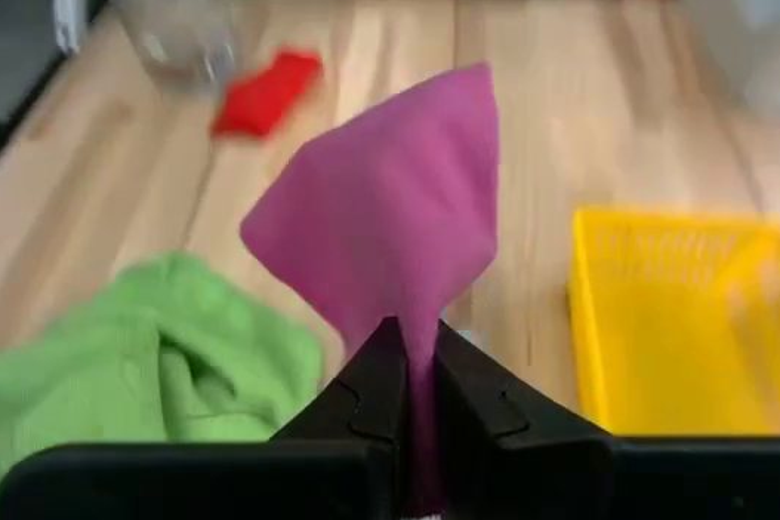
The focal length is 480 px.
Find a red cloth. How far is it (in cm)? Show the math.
Position in the image: (265, 89)
Opposite edges: (215, 134), (321, 61)
Size in pixels = √((321 - 215)² + (134 - 61)²) = 129 px
Physical size ≈ 11.5 cm
Distance = focal length × physical size / size in pixels = 480 × 11.5 / 129 = 42.8 cm
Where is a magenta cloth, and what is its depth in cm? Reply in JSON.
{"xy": [384, 221], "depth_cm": 10.8}
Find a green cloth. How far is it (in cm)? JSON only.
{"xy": [125, 368], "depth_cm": 23.1}
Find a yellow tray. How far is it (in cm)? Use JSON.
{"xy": [703, 325], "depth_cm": 28.1}
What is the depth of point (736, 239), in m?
0.262
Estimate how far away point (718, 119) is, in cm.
37.9
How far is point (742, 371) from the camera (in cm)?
26.3
